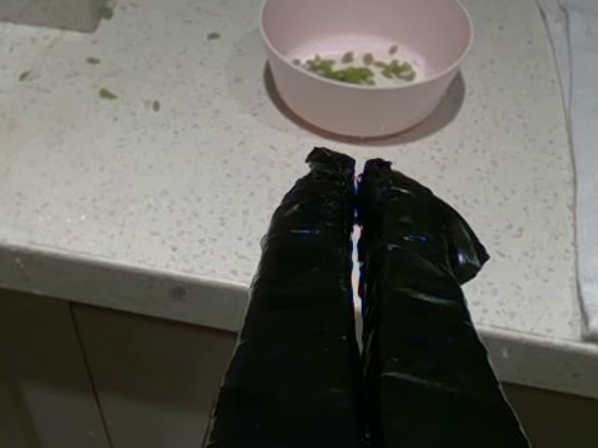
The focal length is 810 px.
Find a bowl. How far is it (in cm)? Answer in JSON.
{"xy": [370, 17], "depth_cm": 49.7}
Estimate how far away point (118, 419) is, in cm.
55.9
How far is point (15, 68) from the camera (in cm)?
48.2
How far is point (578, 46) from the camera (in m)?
0.506
